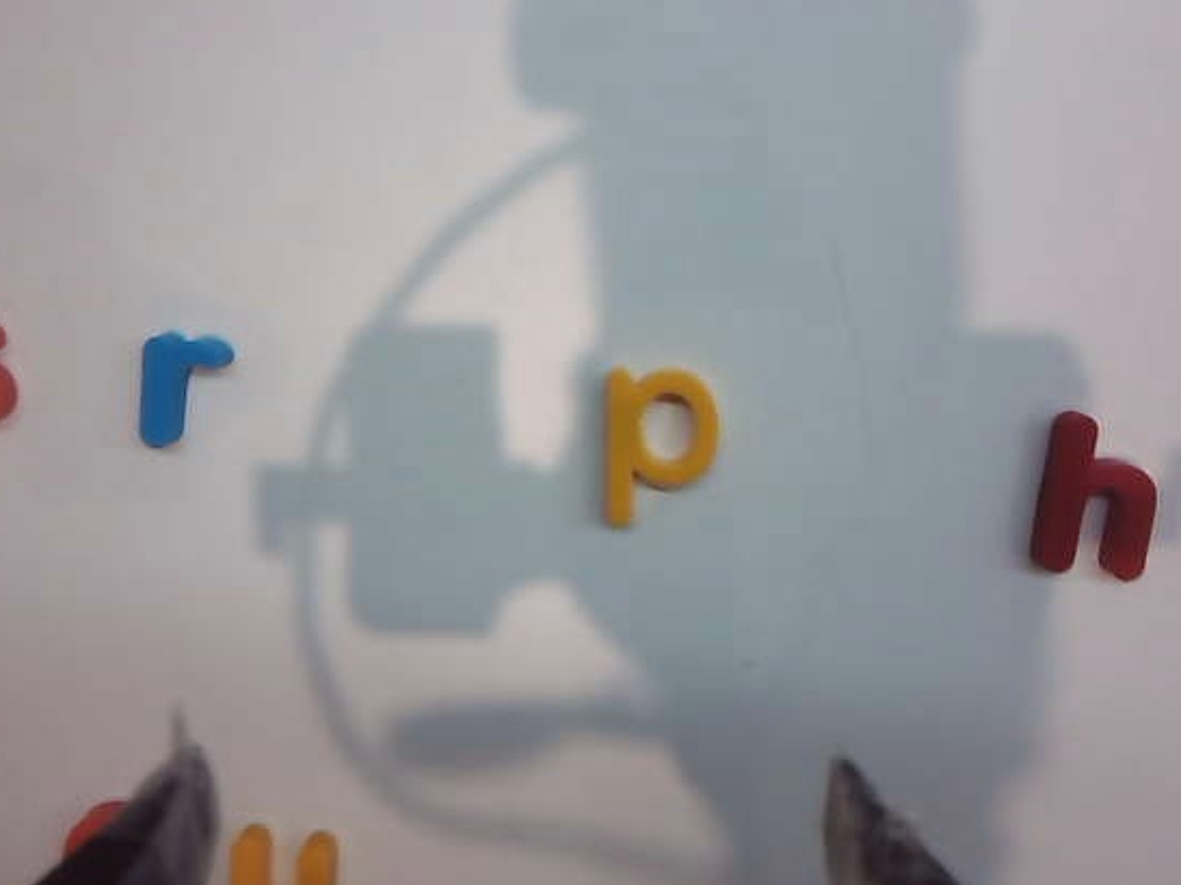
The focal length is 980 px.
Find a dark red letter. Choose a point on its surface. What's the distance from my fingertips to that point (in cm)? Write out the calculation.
Where the fingertips would meet: pixel (515, 775), depth ≈ 9.6 cm
Dark red letter: pixel (1078, 477), depth ≈ 19.3 cm
Forward = object depth − fingertip depth = 19.3 − 9.6 = 9.7 cm
Right of the fingertips ≈ 10.1 cm
Down from the fingertips ≈ -2.1 cm
Total distance = √(forward² + right² + down²) = √(9.7² + 10.1² + (-2.1)²) = 14.2 cm
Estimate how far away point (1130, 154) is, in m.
0.19
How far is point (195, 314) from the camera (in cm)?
20.4
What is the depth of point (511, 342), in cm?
20.1
